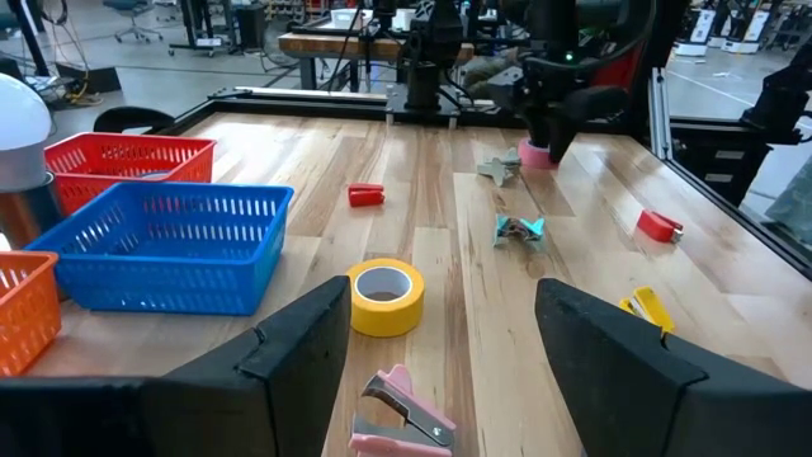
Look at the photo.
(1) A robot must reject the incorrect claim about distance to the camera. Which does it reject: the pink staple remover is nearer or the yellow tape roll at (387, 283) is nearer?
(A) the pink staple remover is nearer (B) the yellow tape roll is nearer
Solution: B
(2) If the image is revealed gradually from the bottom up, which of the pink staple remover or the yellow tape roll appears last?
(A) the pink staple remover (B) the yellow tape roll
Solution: B
